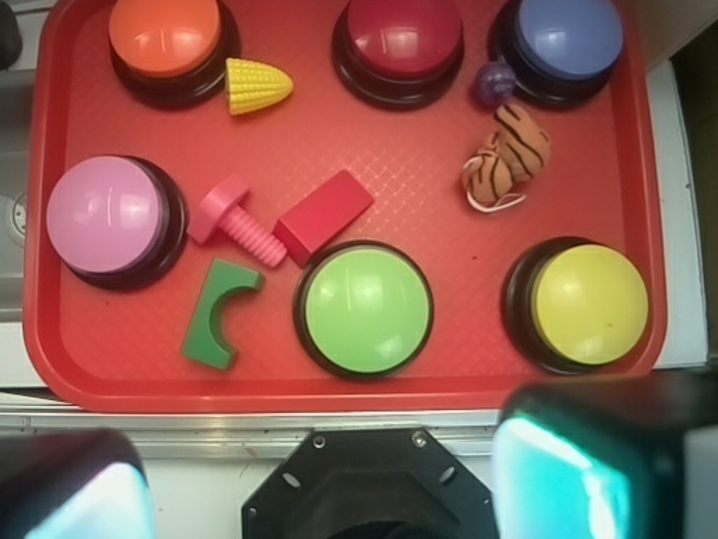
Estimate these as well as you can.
direct distance the surface at x=196, y=219–the surface at x=431, y=343 - 16.4 centimeters
the surface at x=116, y=338 to the surface at x=595, y=279 dist - 29.6 centimeters
real distance the surface at x=87, y=52 to the surface at x=212, y=402 - 25.6 centimeters
distance from camera to the surface at x=258, y=464 - 27.9 centimeters
depth at the surface at x=212, y=402 - 27.3 centimeters
